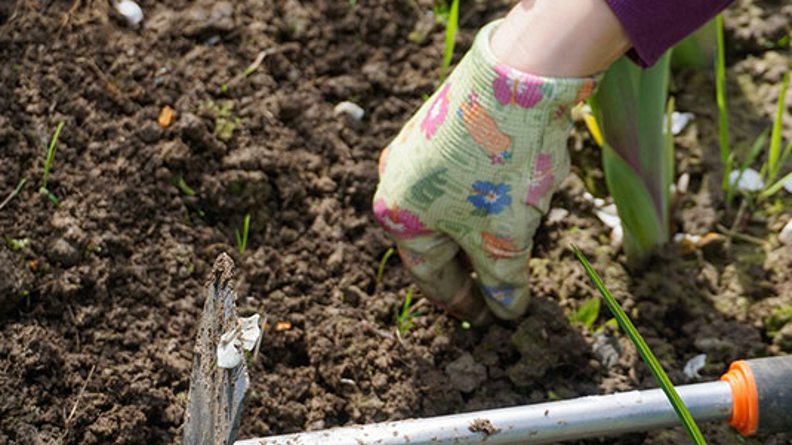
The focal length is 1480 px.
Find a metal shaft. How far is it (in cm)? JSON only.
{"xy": [465, 435], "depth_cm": 54.8}
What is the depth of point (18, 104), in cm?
65.8
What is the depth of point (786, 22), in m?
0.767
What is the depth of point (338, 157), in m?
0.698
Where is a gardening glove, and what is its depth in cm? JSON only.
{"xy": [477, 181], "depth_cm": 59.0}
